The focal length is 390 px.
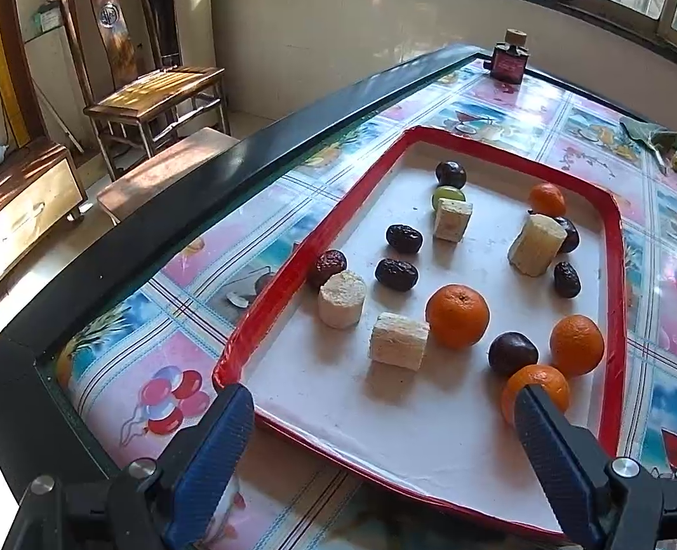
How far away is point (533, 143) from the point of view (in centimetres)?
39.3

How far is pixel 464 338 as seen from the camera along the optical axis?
0.663 ft

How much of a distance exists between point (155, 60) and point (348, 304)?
66.06 inches

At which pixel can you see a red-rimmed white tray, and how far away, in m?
[288,284], 0.225 m

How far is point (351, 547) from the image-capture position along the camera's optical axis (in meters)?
0.14

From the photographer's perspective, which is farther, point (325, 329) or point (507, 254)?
point (507, 254)

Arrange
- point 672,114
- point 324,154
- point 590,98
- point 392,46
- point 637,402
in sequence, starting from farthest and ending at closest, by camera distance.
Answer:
point 392,46, point 672,114, point 590,98, point 324,154, point 637,402

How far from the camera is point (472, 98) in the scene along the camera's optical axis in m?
0.47

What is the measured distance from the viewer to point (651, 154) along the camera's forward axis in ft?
1.36

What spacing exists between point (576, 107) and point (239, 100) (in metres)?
1.82

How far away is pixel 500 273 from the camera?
255 millimetres

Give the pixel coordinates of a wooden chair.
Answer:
(148, 87)

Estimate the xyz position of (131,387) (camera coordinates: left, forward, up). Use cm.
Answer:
(12.1, 19.6, -6.3)

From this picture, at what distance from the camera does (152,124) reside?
1.15 meters

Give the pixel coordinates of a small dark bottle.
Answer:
[510,59]

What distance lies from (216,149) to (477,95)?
24.87 inches

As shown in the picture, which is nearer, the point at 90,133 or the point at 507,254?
the point at 507,254

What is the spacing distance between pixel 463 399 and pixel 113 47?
5.227 feet

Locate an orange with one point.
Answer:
(542, 378)

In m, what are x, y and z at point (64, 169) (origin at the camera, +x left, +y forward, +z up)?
(1.099, 1.234, 0.412)

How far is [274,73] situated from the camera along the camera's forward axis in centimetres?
169.6
